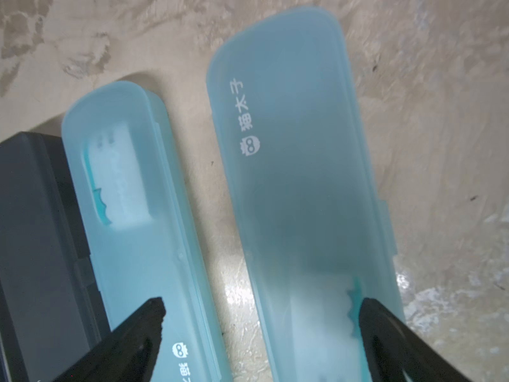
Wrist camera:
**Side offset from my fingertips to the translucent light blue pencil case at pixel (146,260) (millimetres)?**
Left by 76mm

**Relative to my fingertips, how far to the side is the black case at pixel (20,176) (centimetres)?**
Left by 17.2cm

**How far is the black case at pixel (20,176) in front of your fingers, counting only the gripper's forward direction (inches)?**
Around 3.0in

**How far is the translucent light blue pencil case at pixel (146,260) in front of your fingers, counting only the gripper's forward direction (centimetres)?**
Around 4.5cm

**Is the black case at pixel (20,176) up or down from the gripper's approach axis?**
Up

